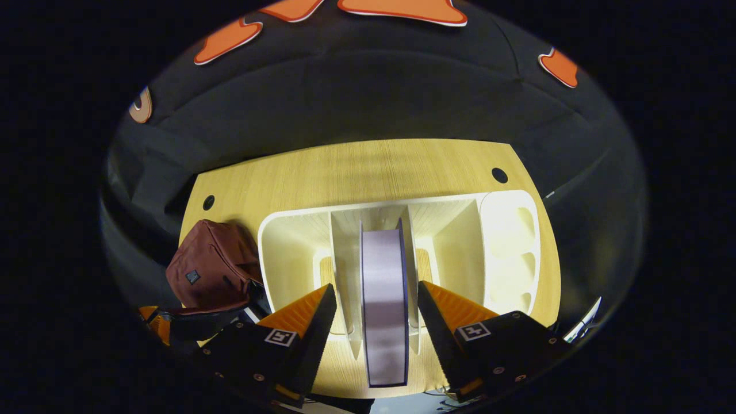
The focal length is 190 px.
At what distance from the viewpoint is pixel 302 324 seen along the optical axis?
0.275ft

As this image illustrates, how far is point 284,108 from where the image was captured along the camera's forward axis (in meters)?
0.267

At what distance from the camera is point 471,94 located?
0.240m

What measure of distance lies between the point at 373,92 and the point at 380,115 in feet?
0.236

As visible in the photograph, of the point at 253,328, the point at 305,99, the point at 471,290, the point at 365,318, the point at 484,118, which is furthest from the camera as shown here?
the point at 484,118

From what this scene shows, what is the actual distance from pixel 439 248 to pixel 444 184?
173 mm

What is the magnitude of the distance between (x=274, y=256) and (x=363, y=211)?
0.129 meters

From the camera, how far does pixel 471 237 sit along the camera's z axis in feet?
0.689

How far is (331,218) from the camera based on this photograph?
19.3 centimetres

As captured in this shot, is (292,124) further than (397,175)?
No

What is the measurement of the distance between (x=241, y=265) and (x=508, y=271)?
1.355 feet

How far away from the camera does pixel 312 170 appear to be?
421 mm

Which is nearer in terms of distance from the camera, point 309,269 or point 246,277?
point 246,277

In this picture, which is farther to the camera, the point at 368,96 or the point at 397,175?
the point at 397,175

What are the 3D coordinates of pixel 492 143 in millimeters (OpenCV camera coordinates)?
(386, -242, 447)

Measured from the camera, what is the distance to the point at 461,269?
236 millimetres

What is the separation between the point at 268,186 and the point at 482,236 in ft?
1.493

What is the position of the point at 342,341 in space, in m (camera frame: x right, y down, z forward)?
(-0.052, 0.291, 0.280)

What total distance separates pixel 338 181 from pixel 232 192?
1.017 feet

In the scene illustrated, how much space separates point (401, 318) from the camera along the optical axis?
97 millimetres

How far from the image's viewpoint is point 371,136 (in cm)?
41.2

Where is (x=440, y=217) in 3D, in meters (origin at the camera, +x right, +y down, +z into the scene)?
(0.098, 0.009, 0.239)

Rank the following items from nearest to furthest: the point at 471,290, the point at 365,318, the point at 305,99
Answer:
the point at 365,318, the point at 471,290, the point at 305,99
